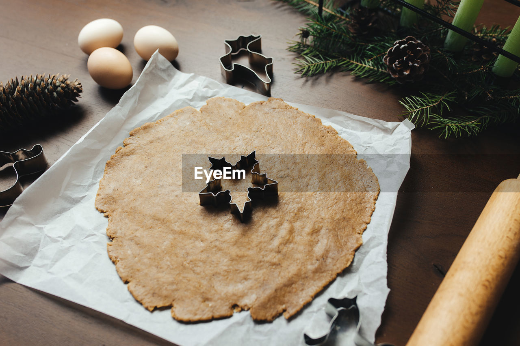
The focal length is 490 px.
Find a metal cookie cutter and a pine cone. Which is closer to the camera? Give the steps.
Metal cookie cutter: at (252, 192), depth ≈ 48.1 cm
Pine cone: at (408, 59), depth ≈ 54.8 cm
Depths: 48.1 < 54.8
Closer to the camera: metal cookie cutter
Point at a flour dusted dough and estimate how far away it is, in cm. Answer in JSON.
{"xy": [214, 237], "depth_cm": 46.3}
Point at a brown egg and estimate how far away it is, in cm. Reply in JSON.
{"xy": [100, 35], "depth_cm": 59.3}
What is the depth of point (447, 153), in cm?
52.0
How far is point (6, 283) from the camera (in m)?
0.444
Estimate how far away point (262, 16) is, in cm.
67.0
